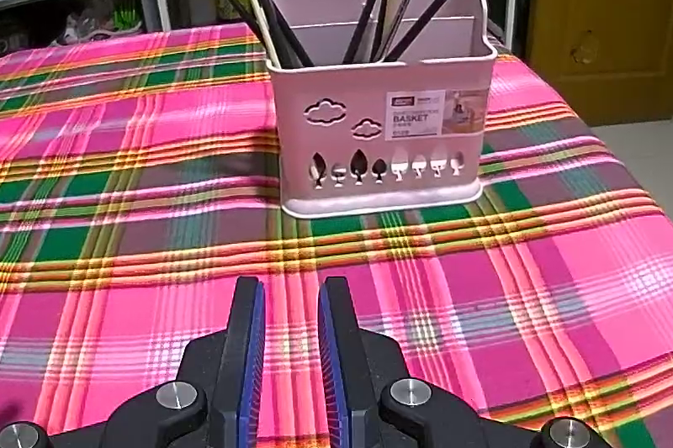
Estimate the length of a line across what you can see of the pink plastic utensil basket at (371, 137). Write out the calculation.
True size ~ 13.9 cm
Opposite edges: (275, 103), (490, 87)
Apparent size = sqrt((490 - 275)**2 + (103 - 87)**2) = 216 px
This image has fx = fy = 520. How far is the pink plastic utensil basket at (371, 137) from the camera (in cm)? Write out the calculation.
Distance from the camera = focal length * true size / apparent size = 520 * 13.9 / 216 = 33.5 cm
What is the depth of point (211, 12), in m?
1.661
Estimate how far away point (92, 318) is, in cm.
29.7
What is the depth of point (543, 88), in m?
0.488
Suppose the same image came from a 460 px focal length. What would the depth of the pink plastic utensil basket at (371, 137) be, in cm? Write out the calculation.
Distance from the camera = focal length * true size / apparent size = 460 * 13.9 / 216 = 29.6 cm
